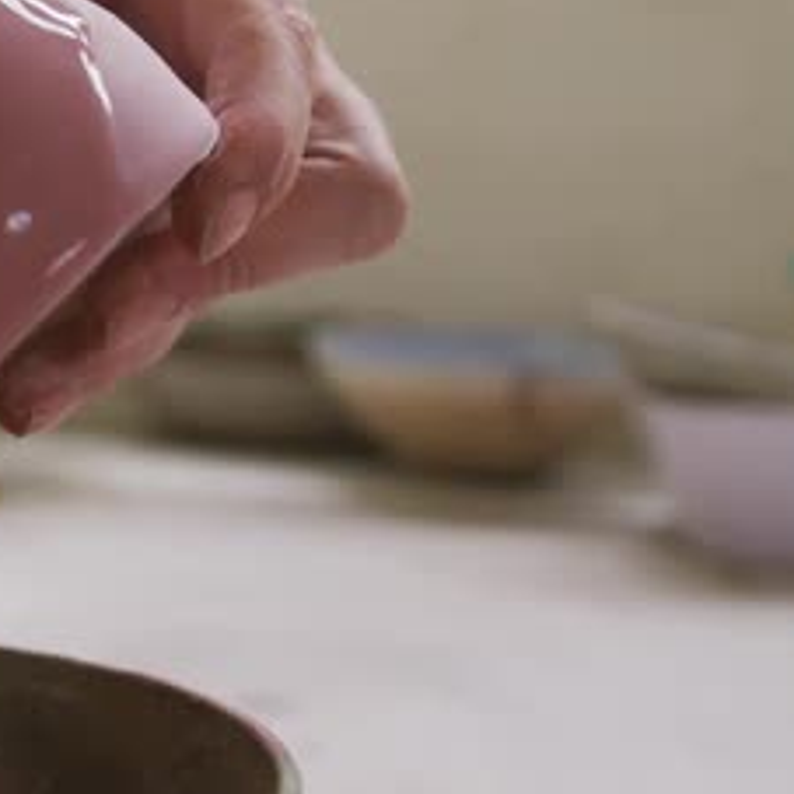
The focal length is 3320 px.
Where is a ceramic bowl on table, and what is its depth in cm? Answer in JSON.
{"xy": [473, 393], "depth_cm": 143.8}
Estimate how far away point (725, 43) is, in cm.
162.1
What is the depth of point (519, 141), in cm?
166.3
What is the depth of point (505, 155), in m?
1.667
